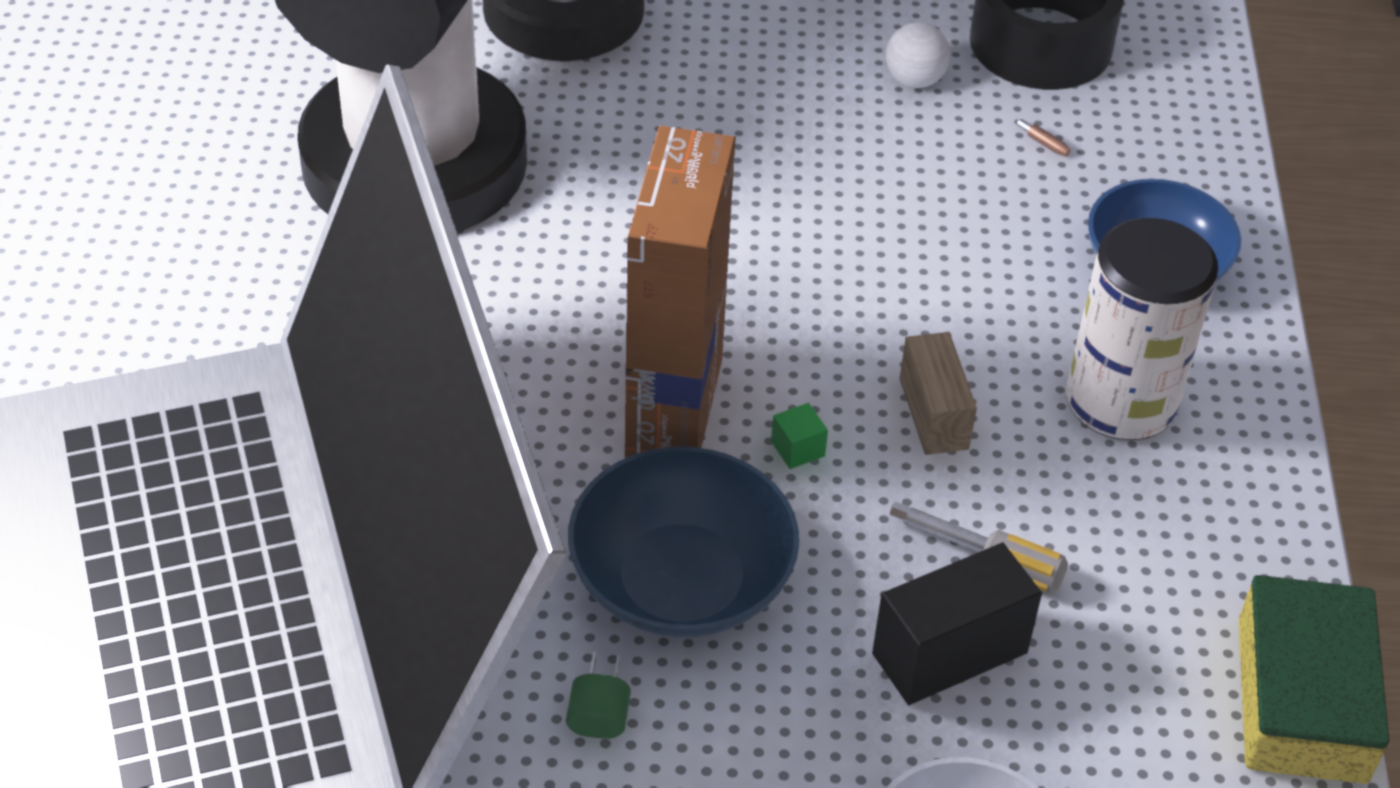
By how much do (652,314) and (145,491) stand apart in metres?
0.300

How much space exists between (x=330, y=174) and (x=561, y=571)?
0.315 metres

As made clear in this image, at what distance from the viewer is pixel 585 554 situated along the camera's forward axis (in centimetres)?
120.8

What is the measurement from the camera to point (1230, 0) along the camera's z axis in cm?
157.8

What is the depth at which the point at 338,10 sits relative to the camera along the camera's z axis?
127.8 cm

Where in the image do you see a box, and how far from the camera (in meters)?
(955, 623), 1.143 meters

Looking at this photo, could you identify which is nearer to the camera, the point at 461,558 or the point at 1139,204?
the point at 461,558

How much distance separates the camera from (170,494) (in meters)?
1.236

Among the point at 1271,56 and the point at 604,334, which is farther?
the point at 1271,56

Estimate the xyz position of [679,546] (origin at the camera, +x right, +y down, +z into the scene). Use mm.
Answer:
(-11, 84, 1235)

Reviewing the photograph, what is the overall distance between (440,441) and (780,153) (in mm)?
443

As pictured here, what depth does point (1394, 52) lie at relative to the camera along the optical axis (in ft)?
8.849

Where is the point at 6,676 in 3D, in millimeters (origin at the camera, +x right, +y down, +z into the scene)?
(-356, 145, 1155)

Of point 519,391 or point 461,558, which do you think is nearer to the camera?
point 461,558

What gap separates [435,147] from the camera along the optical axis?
1.377 meters

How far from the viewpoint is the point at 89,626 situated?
117.7 cm

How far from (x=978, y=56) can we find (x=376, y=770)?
0.675 meters

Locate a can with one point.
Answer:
(1140, 327)

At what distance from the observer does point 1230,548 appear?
1.252m
